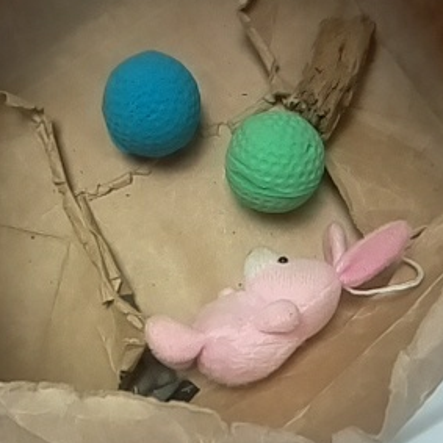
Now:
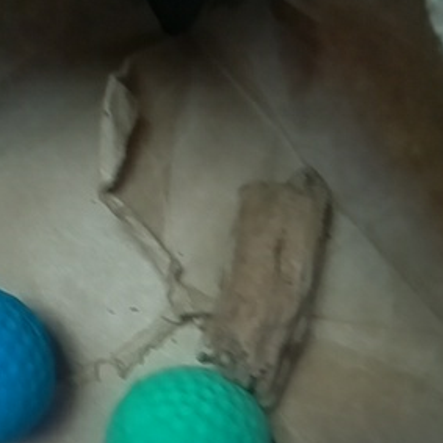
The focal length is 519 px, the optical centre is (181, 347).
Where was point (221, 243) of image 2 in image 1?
[305, 54]
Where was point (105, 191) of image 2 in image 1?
[239, 10]
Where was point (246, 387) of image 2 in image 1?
[314, 124]
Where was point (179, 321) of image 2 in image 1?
[273, 101]
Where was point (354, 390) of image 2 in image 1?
[377, 151]
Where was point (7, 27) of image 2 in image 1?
out of view
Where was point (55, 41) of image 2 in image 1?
out of view
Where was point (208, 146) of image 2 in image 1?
out of view
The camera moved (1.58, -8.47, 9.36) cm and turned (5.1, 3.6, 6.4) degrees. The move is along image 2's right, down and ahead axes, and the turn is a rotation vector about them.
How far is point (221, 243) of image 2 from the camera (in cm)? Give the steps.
Match in image 1: (305, 54)
Lens distortion: too large to triangulate
Estimated depth ≈ 14.1 cm
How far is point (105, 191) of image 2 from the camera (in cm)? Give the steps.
Match in image 1: (239, 10)
Lens distortion: too large to triangulate
Estimated depth ≈ 13.0 cm
